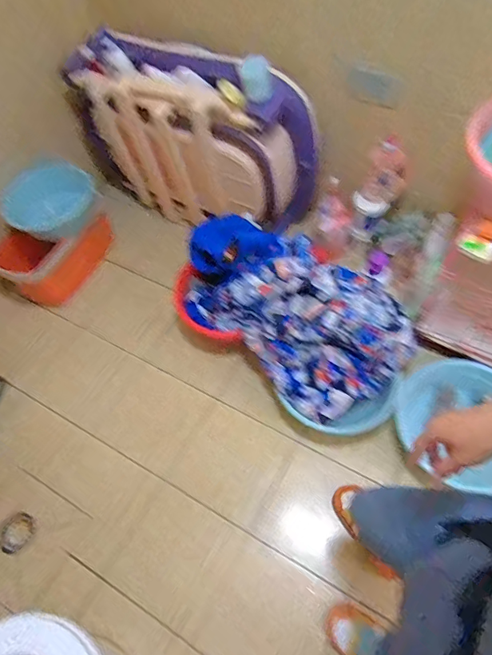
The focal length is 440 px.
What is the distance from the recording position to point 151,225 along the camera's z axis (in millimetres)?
1907

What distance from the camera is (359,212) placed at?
5.273ft

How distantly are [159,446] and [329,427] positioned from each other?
57.3cm

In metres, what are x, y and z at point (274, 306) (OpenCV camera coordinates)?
(0.091, -0.066, 1.388)

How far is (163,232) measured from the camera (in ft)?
6.290

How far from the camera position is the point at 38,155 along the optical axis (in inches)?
95.83

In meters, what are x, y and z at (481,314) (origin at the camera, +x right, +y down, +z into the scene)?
(0.657, -0.036, 1.228)

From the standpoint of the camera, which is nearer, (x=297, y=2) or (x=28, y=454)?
(x=297, y=2)

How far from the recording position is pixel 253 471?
1412mm

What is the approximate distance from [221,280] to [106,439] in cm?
67.6

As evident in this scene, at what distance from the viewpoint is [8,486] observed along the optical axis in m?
1.448

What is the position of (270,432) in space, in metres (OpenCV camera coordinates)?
(0.080, 0.349, 1.455)

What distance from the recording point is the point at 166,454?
1.462 metres

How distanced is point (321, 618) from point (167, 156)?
1565 millimetres

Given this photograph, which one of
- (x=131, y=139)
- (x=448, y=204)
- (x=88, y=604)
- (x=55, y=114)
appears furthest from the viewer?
(x=55, y=114)

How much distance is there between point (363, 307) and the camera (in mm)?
1317

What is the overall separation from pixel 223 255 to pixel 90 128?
32.27 inches

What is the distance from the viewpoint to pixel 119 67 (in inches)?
57.57

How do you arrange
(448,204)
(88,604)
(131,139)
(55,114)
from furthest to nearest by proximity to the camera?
(55,114), (131,139), (448,204), (88,604)

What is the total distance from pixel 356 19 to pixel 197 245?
84.3 cm

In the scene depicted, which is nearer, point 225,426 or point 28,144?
point 225,426

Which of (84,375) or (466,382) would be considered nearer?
(466,382)

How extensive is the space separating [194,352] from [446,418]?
123.5cm
